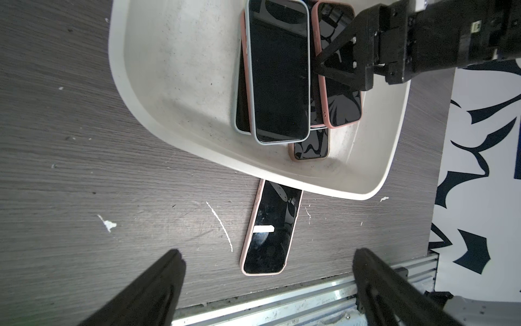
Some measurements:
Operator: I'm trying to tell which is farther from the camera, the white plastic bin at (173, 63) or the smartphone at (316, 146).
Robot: The smartphone
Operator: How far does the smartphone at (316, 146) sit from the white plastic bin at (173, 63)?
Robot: Around 8.7 inches
